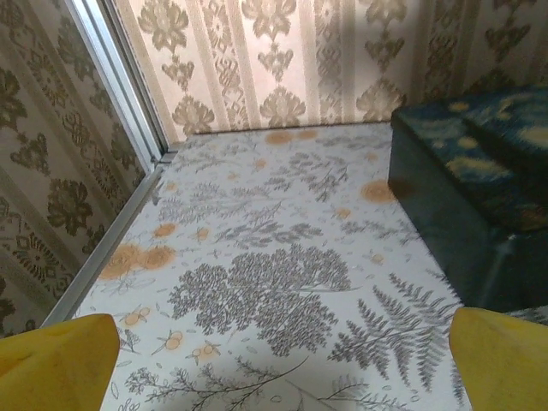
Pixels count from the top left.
The dark blue painted box seen at (474, 171) lies ahead of the gripper tips, along the gripper axis, by 150 mm.
To be in line with the dark blue painted box seen at (474, 171), the fingertips should slide 136 mm right.
